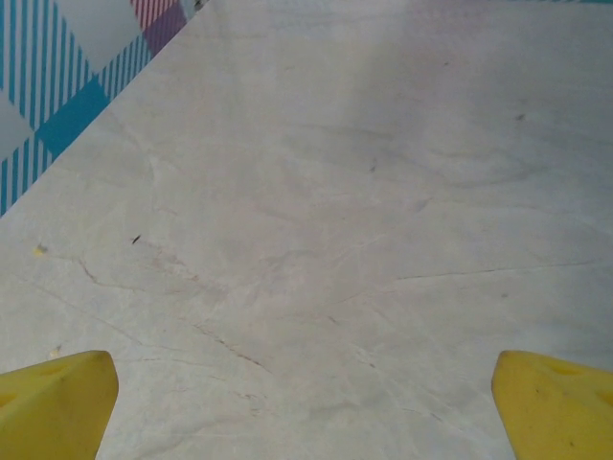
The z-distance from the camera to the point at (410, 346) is 6.8 inches.
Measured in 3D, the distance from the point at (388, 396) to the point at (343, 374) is 0.8 inches.
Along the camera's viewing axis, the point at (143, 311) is 7.6 inches out.
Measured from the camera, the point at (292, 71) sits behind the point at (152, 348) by 5.4 inches.
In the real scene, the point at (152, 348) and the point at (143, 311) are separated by 0.8 inches, point to point.
